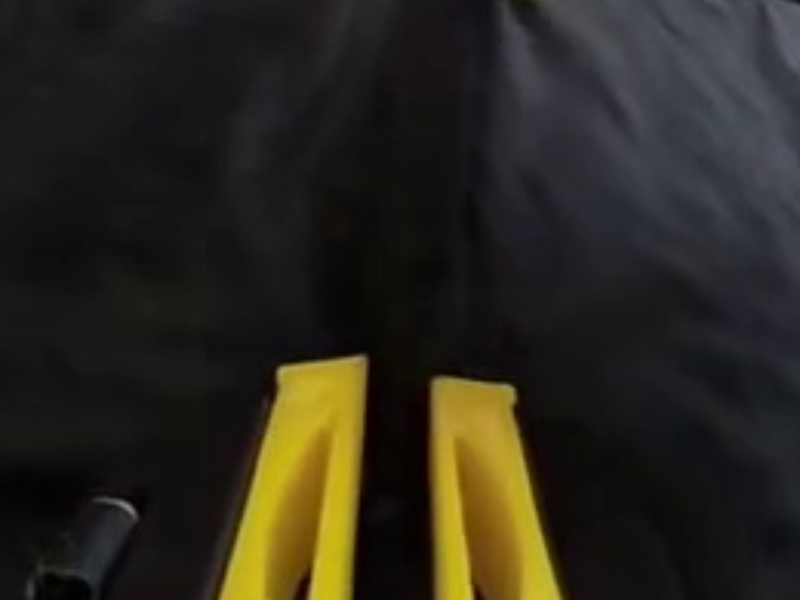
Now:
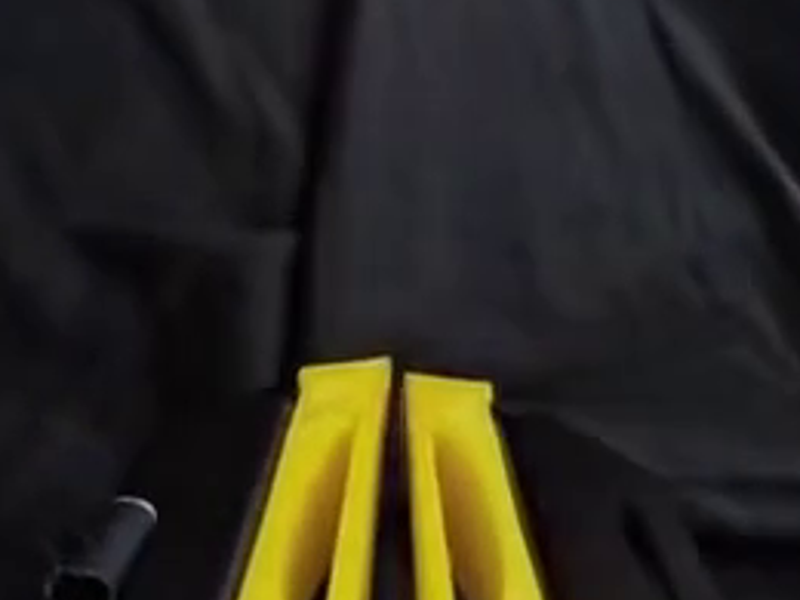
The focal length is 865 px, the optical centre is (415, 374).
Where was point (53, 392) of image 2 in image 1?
out of view
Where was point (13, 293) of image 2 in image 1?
out of view
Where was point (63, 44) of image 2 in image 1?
out of view
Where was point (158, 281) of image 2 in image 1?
out of view
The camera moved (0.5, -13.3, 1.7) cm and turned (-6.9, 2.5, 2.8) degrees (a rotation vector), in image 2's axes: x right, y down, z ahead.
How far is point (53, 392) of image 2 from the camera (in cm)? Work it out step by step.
In image 1: out of view, so can't triangulate
Estimated depth ~ 17.6 cm
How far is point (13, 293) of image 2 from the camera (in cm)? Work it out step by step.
In image 1: out of view, so can't triangulate
Estimated depth ~ 17.7 cm
